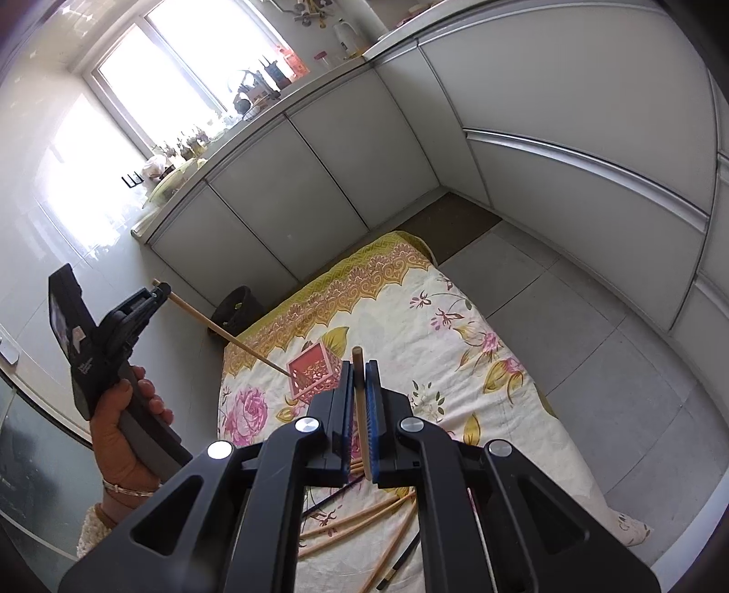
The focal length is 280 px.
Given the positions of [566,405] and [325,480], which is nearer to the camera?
[325,480]

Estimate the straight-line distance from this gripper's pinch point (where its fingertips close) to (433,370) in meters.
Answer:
0.31

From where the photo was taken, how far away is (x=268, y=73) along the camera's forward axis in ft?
3.64

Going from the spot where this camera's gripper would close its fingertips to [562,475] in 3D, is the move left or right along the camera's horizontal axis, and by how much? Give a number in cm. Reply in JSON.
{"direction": "right", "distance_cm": 22.8}

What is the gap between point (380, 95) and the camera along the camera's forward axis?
90.4 cm

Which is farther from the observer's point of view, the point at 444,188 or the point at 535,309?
the point at 444,188

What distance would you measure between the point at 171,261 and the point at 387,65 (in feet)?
3.92

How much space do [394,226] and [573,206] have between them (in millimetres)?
870

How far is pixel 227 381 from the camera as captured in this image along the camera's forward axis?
68.1 cm

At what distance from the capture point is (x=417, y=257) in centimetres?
59.5

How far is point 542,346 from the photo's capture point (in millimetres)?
612

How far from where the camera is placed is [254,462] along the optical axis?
68 millimetres

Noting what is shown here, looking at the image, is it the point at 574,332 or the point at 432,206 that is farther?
the point at 432,206

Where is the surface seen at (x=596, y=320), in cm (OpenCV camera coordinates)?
(62.8, 4.9, 54.6)

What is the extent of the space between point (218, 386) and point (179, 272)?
1.817ft

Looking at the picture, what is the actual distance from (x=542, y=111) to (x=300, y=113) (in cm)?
84.8

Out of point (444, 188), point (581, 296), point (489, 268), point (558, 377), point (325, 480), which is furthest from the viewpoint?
point (444, 188)

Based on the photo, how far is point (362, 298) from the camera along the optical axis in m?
0.61

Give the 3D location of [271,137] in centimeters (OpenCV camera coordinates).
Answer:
(-33.5, -62.8, 90.3)

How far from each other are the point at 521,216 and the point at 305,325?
72.9 cm

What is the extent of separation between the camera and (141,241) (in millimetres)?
934

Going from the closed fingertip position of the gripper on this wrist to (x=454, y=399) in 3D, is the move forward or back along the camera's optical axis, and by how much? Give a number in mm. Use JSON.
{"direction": "forward", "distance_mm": 230}

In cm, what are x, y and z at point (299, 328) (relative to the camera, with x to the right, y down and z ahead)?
(-14.3, 6.2, 65.4)

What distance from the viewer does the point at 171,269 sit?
106.8 cm

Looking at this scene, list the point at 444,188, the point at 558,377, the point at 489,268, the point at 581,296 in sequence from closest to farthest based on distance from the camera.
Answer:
the point at 558,377 < the point at 581,296 < the point at 489,268 < the point at 444,188

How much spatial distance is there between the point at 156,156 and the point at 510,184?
5.868 ft

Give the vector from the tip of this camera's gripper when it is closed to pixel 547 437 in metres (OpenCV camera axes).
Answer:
(0.222, 0.125, 0.121)
